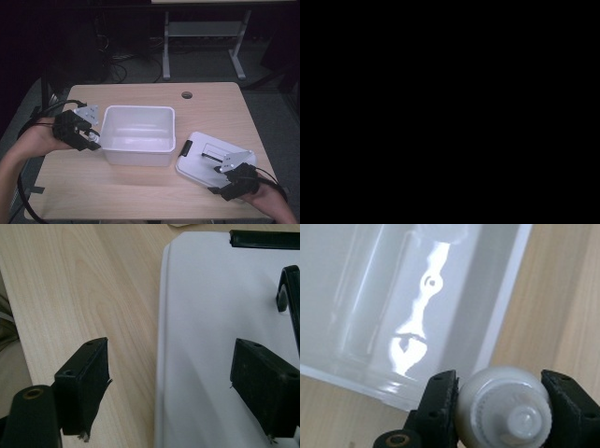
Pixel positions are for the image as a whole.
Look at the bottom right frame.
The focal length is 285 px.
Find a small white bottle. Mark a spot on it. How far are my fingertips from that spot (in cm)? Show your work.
Where the fingertips would meet: pixel (498, 393), depth ≈ 11.4 cm
Small white bottle: pixel (502, 415), depth ≈ 8.0 cm
Ahead = object depth - fingertip depth = 8.0 - 11.4 = -3.4 cm
Right of the fingertips ≈ -0.2 cm
Down from the fingertips ≈ 0.4 cm
Distance = √(ahead² + right² + down²) = √((-3.4)² + (-0.2)² + 0.4²) = 3.4 cm
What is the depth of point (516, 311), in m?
0.299
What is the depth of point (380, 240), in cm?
31.7
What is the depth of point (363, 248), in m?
0.315
